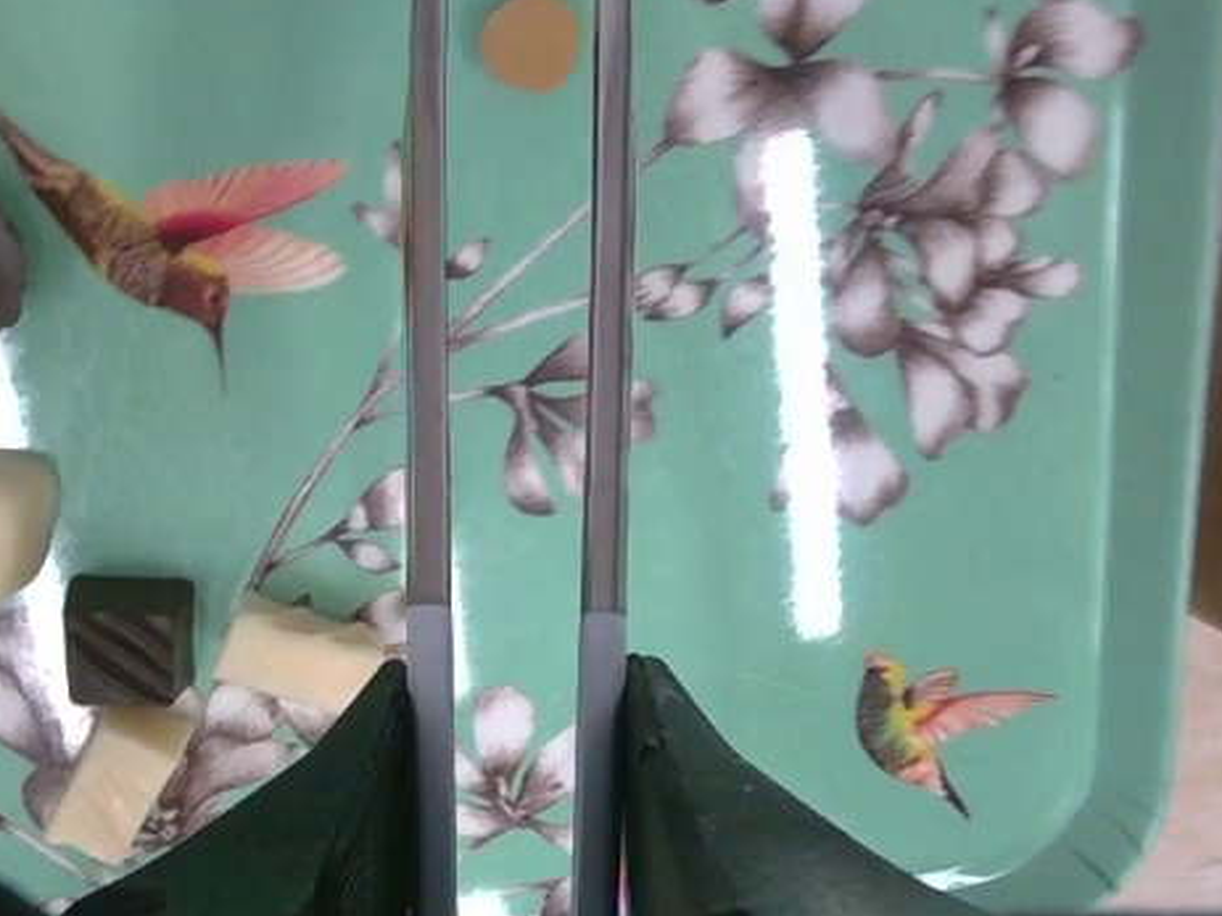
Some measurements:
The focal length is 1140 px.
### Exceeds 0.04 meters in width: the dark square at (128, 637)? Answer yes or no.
no

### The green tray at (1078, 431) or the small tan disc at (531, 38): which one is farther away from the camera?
the green tray

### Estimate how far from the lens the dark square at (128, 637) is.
24.1 centimeters

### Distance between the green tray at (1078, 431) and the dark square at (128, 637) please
22.1 centimeters

